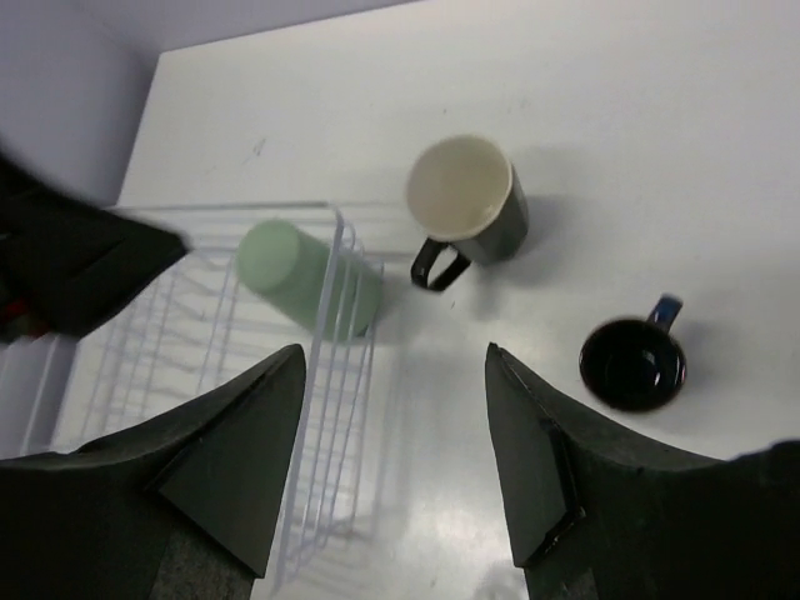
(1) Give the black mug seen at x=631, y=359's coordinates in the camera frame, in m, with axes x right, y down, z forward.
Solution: (0.170, 0.048, 0.375)
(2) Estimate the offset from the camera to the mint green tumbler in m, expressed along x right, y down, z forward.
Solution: (-0.098, -0.027, 0.373)
